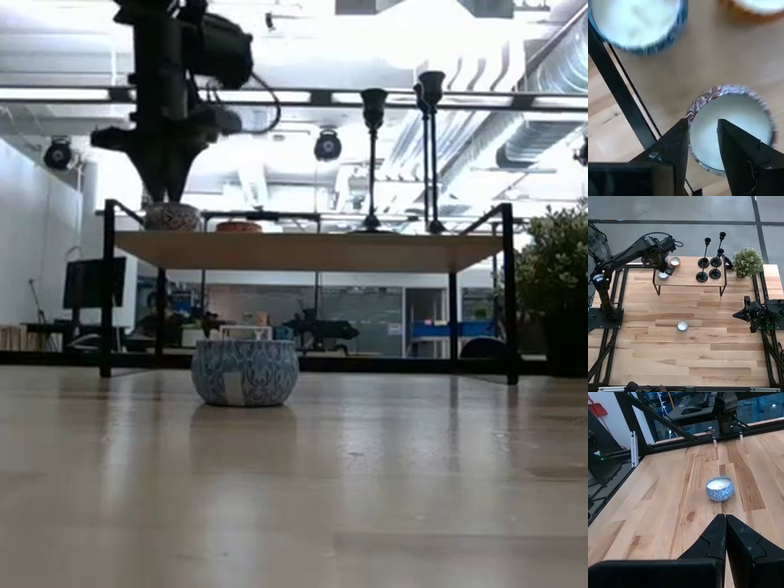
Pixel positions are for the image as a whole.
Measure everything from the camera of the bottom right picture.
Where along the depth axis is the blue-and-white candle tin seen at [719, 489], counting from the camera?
15.0 inches
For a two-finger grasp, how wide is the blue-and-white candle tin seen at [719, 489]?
2.4 inches
